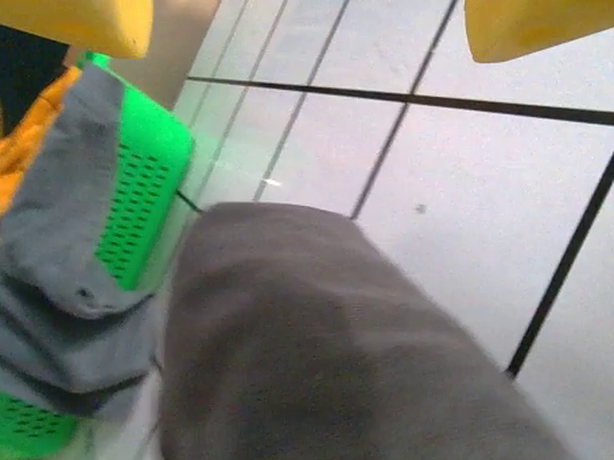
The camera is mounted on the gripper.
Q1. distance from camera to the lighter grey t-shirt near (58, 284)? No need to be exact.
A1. 0.33 m.

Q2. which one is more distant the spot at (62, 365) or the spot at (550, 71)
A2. The spot at (62, 365).

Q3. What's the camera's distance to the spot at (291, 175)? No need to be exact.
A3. 0.29 m.

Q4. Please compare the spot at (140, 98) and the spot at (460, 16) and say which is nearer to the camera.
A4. The spot at (460, 16).

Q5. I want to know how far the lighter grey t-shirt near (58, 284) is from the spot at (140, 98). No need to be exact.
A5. 0.17 m.

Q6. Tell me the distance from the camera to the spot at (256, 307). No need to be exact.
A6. 0.12 m.

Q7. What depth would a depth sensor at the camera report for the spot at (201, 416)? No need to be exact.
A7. 0.12 m.

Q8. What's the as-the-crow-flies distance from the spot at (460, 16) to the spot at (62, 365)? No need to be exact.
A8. 0.32 m.

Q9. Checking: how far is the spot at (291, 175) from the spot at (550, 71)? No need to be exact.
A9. 0.15 m.

